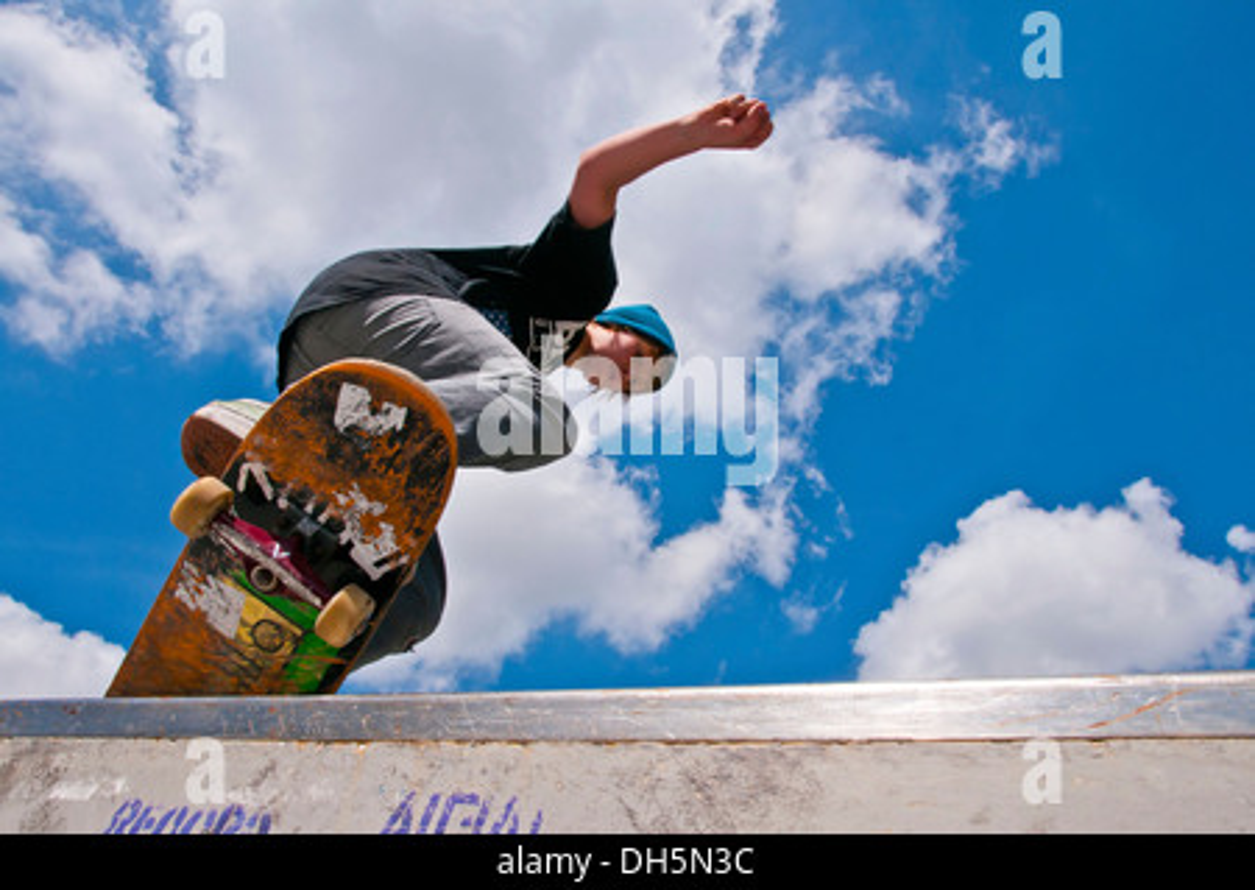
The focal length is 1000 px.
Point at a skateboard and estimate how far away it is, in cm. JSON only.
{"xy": [299, 539], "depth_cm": 104.0}
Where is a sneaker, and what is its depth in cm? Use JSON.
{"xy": [218, 433], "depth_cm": 121.5}
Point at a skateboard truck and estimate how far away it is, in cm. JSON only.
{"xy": [274, 559], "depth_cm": 103.3}
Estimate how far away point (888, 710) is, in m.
0.71
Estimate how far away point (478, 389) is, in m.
1.12
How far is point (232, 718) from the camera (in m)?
0.81
